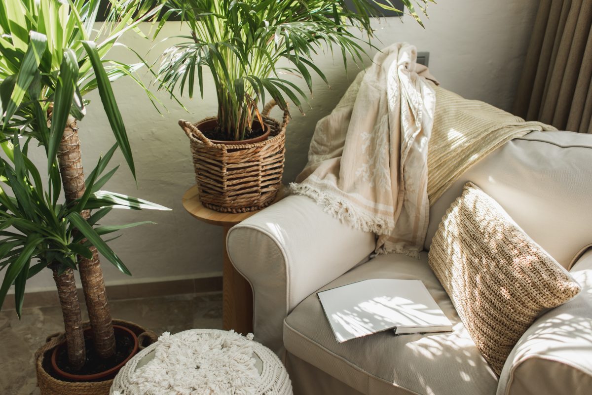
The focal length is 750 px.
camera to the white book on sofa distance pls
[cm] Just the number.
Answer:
223
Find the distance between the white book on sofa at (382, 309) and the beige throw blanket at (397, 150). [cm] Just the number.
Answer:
60
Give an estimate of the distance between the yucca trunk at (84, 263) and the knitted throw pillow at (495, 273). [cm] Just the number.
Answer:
120
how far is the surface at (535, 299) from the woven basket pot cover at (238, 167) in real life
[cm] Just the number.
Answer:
98
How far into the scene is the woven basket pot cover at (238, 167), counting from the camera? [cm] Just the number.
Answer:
237
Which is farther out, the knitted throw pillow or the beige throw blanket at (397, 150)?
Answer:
beige throw blanket
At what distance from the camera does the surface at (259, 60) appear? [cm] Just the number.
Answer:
238
